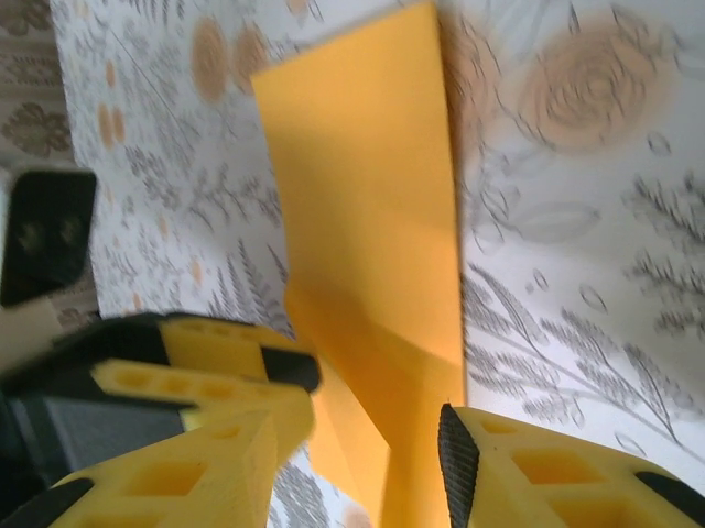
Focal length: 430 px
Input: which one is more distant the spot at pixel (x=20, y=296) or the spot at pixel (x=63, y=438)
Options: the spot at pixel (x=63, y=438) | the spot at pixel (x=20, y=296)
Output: the spot at pixel (x=20, y=296)
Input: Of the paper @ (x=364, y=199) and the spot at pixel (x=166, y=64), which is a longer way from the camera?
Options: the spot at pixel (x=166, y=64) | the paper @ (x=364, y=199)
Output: the spot at pixel (x=166, y=64)
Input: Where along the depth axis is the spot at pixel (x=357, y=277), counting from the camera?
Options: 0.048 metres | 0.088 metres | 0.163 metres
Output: 0.163 metres
